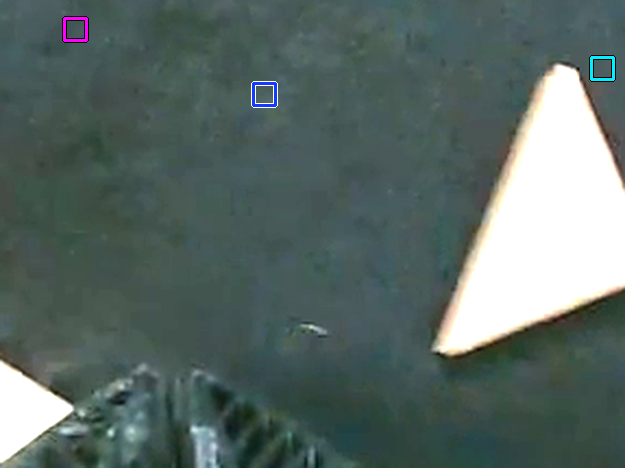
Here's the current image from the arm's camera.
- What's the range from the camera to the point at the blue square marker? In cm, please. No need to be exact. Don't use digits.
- fifteen centimetres
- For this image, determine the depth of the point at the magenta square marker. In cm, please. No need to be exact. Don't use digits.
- fifteen centimetres
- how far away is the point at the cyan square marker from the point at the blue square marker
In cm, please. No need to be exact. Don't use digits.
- six centimetres
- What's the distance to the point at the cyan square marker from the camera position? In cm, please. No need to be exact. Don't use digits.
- sixteen centimetres
